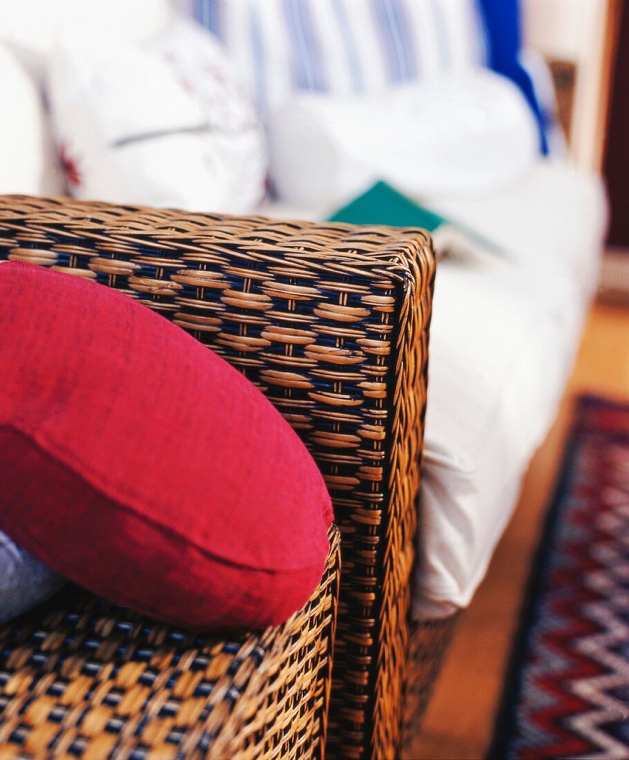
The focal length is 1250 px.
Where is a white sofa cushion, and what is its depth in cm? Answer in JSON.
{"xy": [404, 139], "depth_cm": 232.4}
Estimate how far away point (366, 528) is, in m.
1.325
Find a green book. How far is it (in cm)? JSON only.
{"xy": [415, 217], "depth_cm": 178.3}
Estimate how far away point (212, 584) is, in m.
1.132
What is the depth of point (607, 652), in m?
1.855
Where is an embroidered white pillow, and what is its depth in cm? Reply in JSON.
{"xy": [155, 123], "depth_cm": 183.5}
